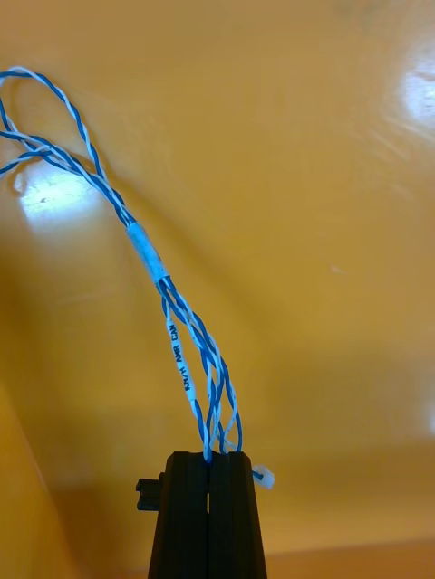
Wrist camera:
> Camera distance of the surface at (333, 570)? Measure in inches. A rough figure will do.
6
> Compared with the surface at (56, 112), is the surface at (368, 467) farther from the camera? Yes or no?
yes
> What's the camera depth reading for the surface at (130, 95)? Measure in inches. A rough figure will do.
4
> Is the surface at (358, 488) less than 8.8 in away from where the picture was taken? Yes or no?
yes
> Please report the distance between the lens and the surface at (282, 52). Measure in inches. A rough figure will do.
4
